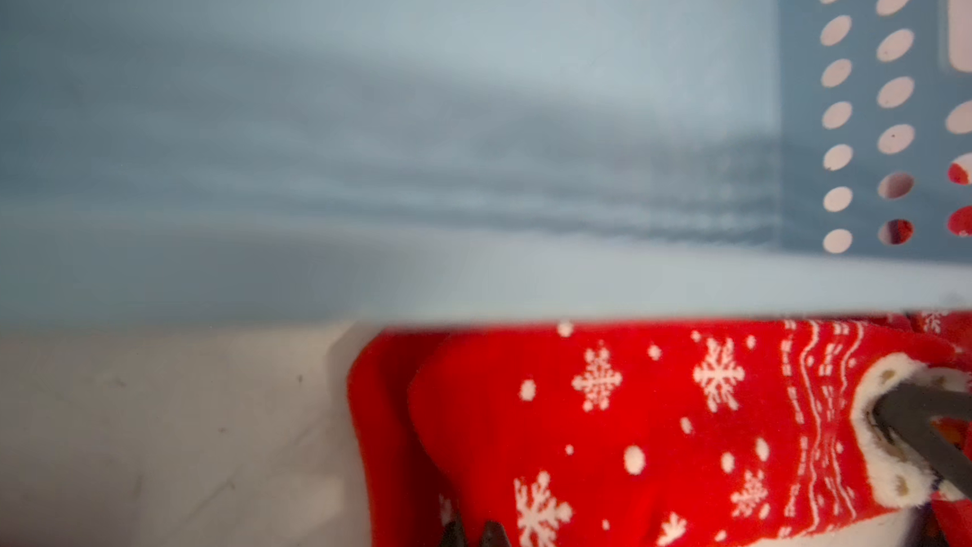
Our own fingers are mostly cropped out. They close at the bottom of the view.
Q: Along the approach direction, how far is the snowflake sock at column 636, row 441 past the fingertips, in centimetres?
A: 2.9
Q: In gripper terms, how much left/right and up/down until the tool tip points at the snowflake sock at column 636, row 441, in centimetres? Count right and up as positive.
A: (+4.9, +0.4)
